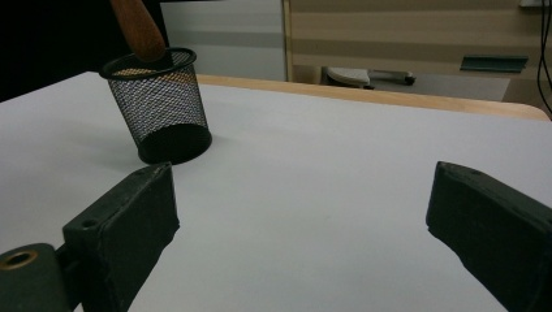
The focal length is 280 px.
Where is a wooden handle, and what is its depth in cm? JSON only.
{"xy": [137, 24], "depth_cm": 23.3}
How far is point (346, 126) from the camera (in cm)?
33.7
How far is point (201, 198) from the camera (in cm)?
24.9
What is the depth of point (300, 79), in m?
1.678
